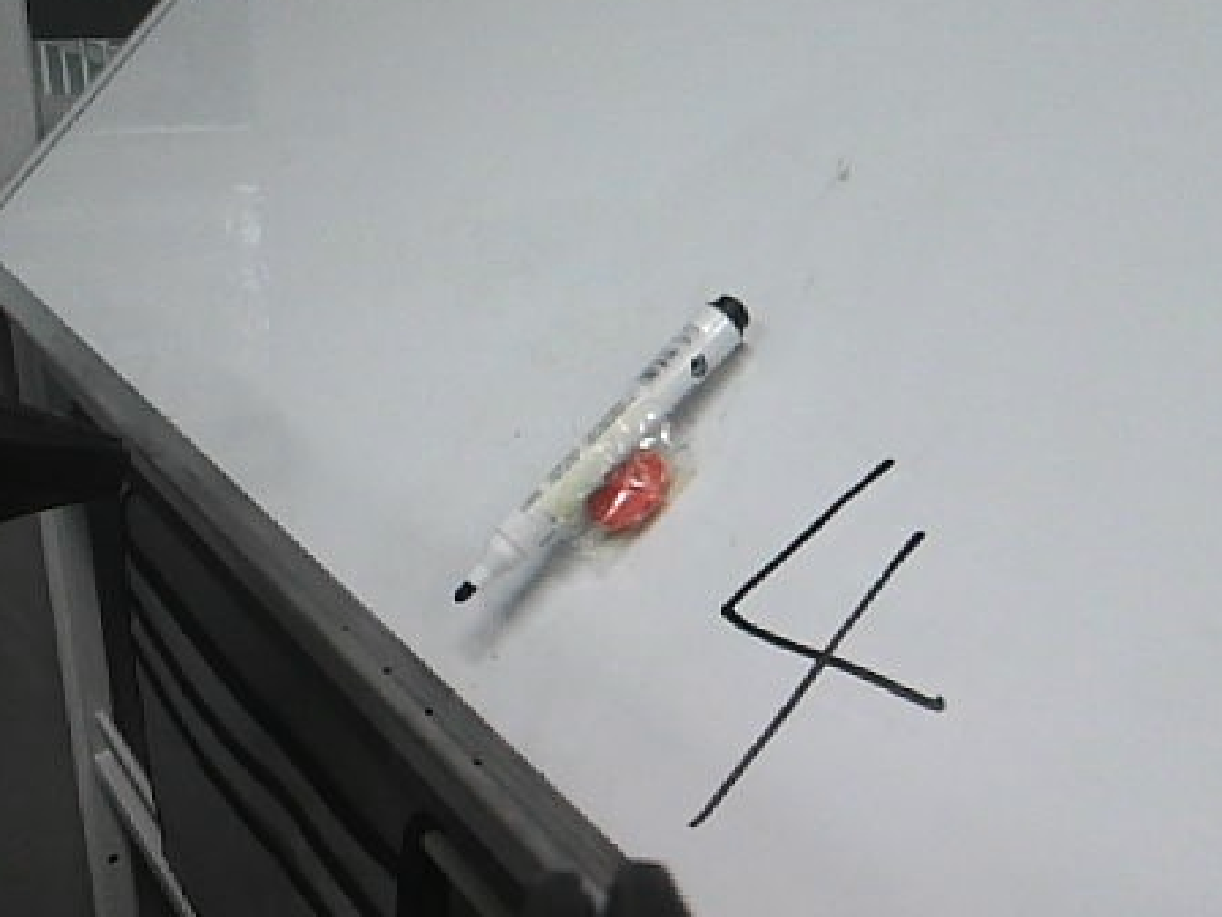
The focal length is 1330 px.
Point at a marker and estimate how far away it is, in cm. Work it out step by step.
Location: (714, 333)
Opposite edges: (464, 600), (741, 304)
Size in the image = sqrt((741 - 464)**2 + (600 - 304)**2) = 405 px
Real size ~ 12.9 cm
Depth = focal length * real size / size in the image = 1330 * 12.9 / 405 = 42.4 cm
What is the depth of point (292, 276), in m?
0.629
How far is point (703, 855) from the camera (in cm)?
35.3
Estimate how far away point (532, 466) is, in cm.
46.8
